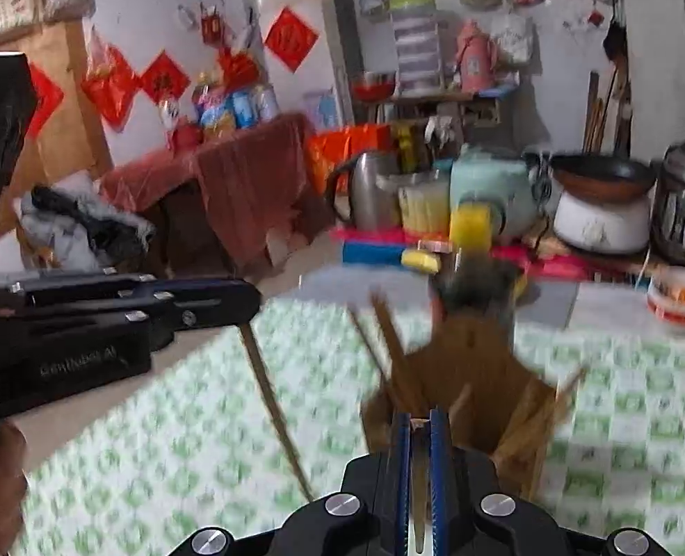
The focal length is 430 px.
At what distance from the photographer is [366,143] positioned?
2.07 meters

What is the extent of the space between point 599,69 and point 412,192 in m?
1.65

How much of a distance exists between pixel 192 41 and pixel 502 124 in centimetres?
218.4

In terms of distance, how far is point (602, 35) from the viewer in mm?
1685

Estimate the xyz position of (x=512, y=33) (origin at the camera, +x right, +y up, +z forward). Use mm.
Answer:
(832, 1333, 1880)

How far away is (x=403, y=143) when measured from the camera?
2.26m

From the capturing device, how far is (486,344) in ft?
1.02

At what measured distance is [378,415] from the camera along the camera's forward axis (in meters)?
0.34

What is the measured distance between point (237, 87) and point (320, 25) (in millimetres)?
810

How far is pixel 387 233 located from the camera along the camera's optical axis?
1172mm

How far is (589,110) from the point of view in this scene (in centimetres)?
193.4

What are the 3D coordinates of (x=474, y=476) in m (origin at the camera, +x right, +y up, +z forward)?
(0.029, -0.046, 0.087)

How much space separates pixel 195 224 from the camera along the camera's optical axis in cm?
235.2

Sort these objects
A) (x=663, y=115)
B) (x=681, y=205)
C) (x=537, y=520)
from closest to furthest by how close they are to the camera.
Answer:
(x=537, y=520) → (x=681, y=205) → (x=663, y=115)

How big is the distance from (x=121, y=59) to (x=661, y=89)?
118.86 inches

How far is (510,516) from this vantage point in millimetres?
68

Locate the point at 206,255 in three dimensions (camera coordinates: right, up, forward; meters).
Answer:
(-0.872, 0.152, 2.636)

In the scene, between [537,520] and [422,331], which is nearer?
[537,520]

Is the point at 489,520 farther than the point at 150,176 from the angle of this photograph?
No

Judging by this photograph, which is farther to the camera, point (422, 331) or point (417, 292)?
point (417, 292)

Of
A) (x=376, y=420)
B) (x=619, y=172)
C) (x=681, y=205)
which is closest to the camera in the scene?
(x=376, y=420)

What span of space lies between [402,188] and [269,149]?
1.20 metres

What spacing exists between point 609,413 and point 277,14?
2737 mm
